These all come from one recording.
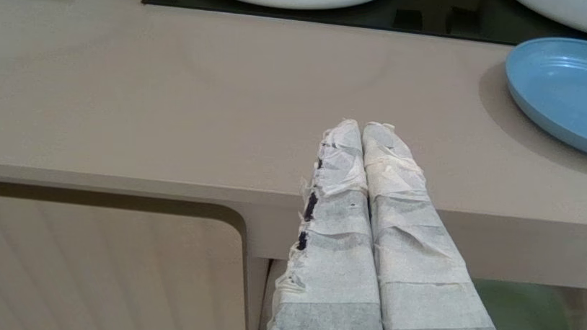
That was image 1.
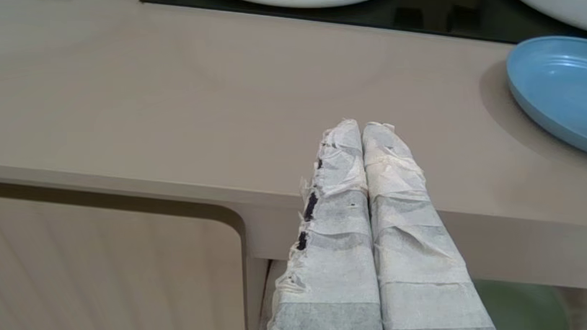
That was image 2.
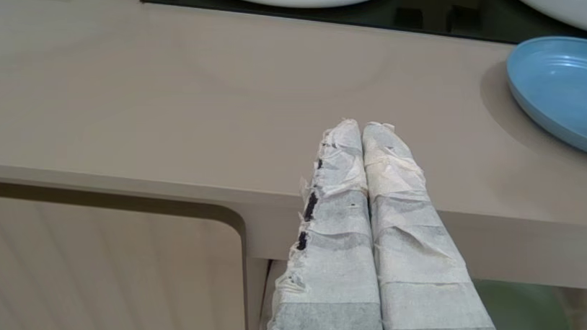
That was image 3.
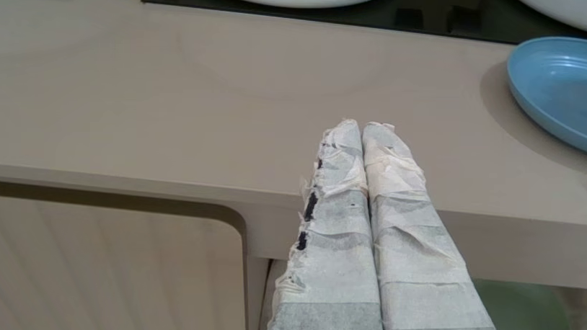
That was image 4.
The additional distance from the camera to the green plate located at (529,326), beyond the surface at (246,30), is twenty-two centimetres.
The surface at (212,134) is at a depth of thirty-eight centimetres.
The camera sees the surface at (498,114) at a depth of forty-three centimetres.
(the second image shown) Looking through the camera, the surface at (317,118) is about forty-one centimetres away.
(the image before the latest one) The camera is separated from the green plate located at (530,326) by seventy-three centimetres.
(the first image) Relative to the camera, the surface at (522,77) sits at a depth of forty-seven centimetres.
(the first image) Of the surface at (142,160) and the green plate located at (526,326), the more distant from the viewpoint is the green plate located at (526,326).
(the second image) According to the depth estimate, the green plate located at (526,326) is seventy-three centimetres from the camera.
